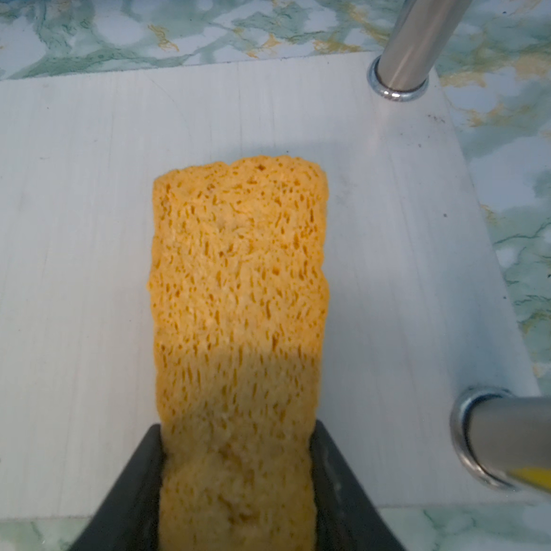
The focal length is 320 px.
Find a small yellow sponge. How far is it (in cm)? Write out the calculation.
Position in the image: (237, 285)
Edge pixels: (154, 353), (320, 353)
Span in pixels = 320 - 154 = 166 px
True span ≈ 4.7 cm
Depth = focal length × true span / span in pixels = 320 × 4.7 / 166 = 9.1 cm
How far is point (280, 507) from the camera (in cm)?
7.6
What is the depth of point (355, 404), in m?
0.120
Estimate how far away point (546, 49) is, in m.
0.257
